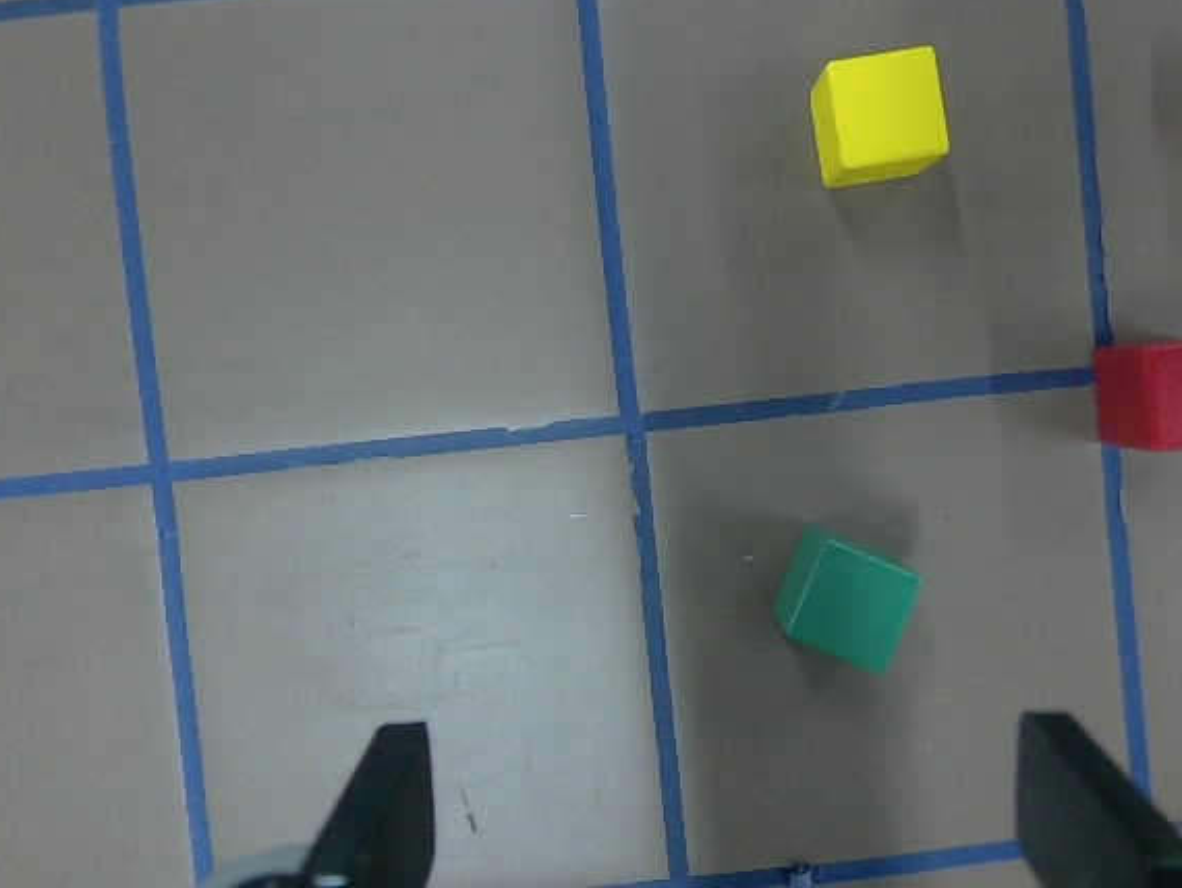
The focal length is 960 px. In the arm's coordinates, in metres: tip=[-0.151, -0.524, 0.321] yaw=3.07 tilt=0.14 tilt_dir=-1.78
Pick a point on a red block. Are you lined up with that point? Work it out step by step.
Red block: at (1168, 395)
Going straight down, the gripper lands at: (660, 522)
Gap right in the image ≈ 0.231 m
Gap up in the image ≈ 0.060 m
Image right, in the arm's axes = (cos(yaw), sin(yaw)) = (cos(3.07), sin(3.07)) = (-0.997, 0.072)
Image up, in the arm's axes = (-sin(yaw), cos(yaw)) = (-0.072, -0.997)
Move = gap right × image right + gap up × image up = 0.231 × (-0.997, 0.072) + 0.060 × (-0.072, -0.997) = (-0.235, -0.043) m
New position = tip + move = (-0.151, -0.524) + (-0.235, -0.043) = (-0.386, -0.567) m
Distance to move = √((-0.235)² + (-0.043)²) = 0.239 m
Lined up (within 0.02 m)? 0.239 ≥ 0.02, so no
